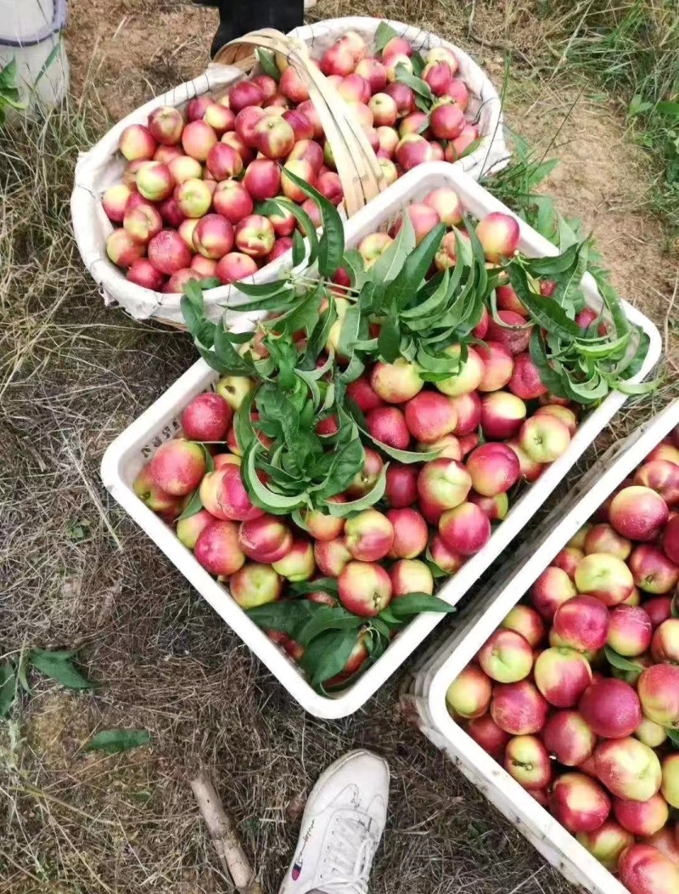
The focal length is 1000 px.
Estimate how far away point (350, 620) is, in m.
1.04
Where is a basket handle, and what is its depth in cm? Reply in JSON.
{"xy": [327, 108], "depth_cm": 118.8}
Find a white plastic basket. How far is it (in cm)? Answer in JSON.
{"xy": [468, 574], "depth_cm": 107.4}
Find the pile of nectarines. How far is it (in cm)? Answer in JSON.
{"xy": [255, 160], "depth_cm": 134.7}
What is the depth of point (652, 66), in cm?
179.6
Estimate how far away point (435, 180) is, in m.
1.26
